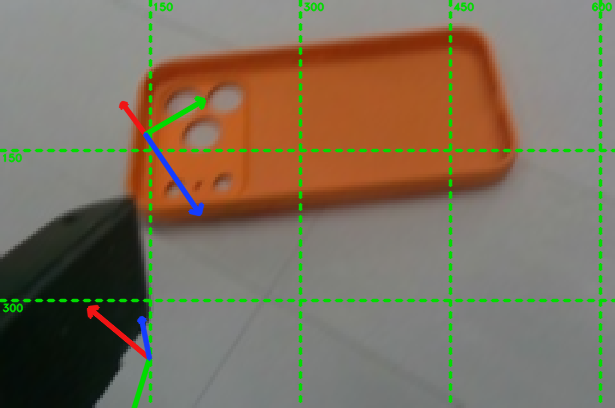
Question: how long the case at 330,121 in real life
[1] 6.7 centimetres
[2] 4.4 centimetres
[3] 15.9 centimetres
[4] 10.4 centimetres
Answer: [3]

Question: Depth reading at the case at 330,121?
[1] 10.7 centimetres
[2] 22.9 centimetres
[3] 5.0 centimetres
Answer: [2]

